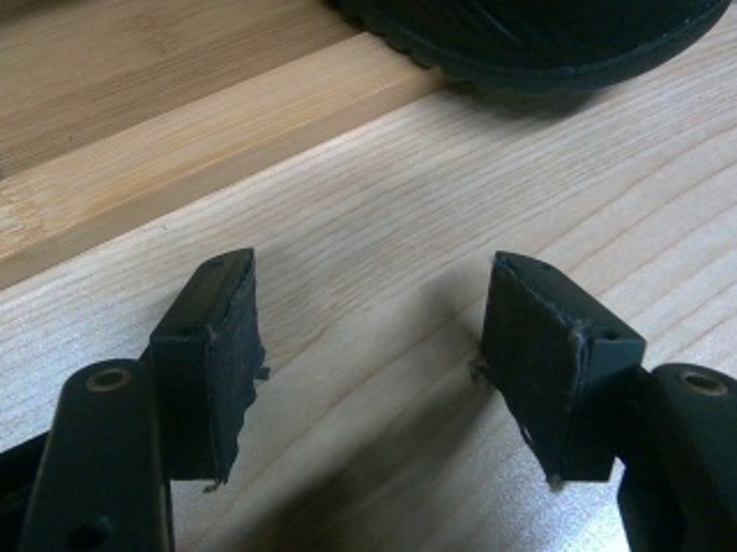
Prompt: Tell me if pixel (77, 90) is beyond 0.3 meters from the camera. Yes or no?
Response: No

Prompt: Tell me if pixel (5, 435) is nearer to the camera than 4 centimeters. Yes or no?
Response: No

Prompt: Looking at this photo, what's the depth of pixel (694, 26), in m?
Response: About 0.111 meters

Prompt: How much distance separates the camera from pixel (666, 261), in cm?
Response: About 12.4 centimeters

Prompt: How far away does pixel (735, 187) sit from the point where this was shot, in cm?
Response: About 13.6 centimeters

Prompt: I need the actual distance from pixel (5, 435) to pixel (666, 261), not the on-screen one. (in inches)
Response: About 5.9 inches

